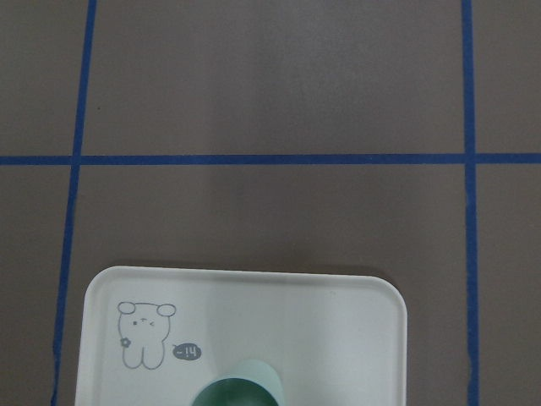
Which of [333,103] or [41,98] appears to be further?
[41,98]

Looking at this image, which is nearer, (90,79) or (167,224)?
(167,224)

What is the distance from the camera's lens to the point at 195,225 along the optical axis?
0.397 m

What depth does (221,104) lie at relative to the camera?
40.9cm

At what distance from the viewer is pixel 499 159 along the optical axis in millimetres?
372

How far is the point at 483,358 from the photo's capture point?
1.160ft

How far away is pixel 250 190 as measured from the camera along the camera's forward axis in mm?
395

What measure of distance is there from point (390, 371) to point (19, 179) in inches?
16.95

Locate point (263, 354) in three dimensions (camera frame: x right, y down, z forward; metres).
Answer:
(-0.007, 0.147, 0.373)

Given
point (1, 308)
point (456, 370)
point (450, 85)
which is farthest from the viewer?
point (1, 308)

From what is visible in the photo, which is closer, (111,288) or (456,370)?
(456,370)

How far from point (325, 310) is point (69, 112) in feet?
1.130

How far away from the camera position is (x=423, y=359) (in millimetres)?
359

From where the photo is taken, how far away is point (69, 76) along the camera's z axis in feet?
1.419

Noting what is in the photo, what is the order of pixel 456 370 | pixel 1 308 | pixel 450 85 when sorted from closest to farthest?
pixel 456 370 < pixel 450 85 < pixel 1 308

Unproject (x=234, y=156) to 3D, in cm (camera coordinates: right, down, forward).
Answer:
(-3.7, -4.7, 40.1)

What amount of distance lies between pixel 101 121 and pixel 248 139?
0.163 m

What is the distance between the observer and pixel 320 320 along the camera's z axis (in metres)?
0.370

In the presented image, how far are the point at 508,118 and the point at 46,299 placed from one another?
49.9 cm

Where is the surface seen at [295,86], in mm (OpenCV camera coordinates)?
(25, -119, 402)

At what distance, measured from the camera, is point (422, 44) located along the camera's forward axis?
15.46 inches

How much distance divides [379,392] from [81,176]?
0.368m

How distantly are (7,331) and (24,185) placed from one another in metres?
0.155
